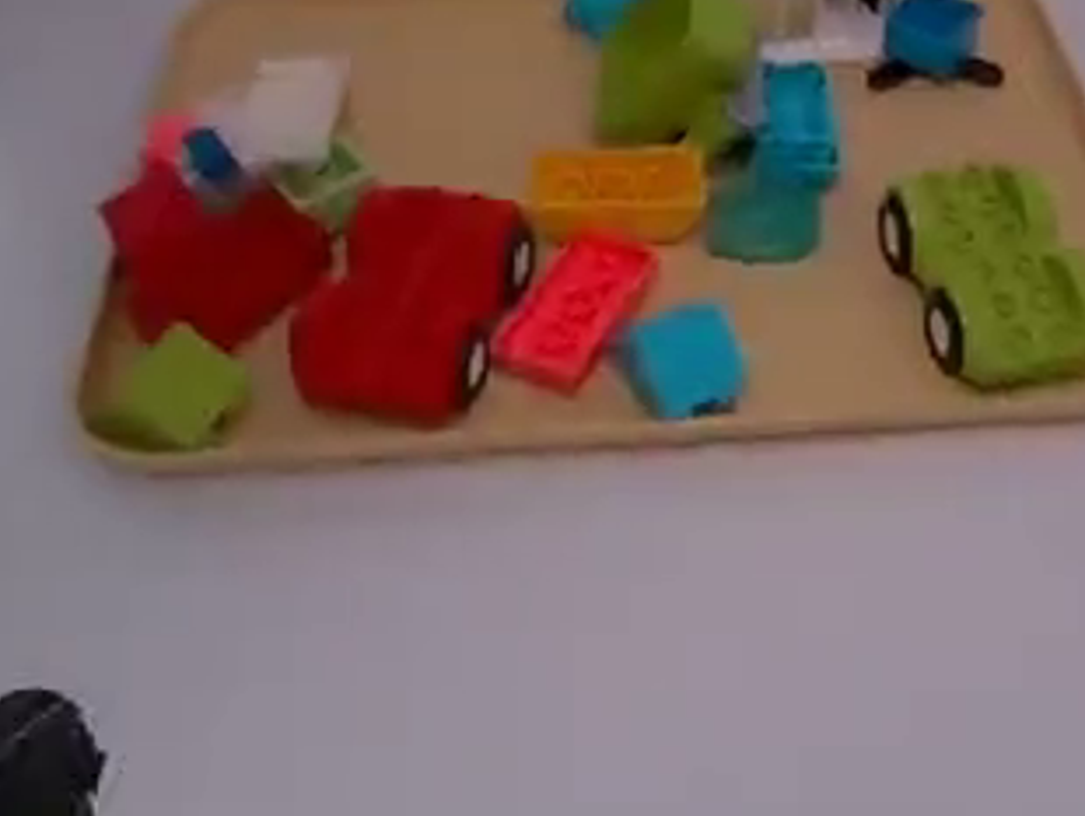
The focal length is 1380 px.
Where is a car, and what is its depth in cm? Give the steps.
Pixel: (397, 337)
Edges: (345, 273), (492, 339)
Apparent size = √((492 − 345)² + (339 − 273)²) = 161 px
Physical size ≈ 5.6 cm
Distance from the camera = focal length × physical size ÷ apparent size = 1380 × 5.6 ÷ 161 = 48.0 cm
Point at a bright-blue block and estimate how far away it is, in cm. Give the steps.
Pixel: (677, 355)
Edges: (630, 383), (736, 347)
Apparent size = √((736 − 630)² + (383 − 347)²) = 112 px
Physical size ≈ 3.6 cm
Distance from the camera = focal length × physical size ÷ apparent size = 1380 × 3.6 ÷ 112 = 44.4 cm
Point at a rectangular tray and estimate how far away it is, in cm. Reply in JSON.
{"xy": [474, 75], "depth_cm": 58.0}
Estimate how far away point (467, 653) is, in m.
0.40
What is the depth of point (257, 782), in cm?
36.5
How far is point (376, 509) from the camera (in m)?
0.43
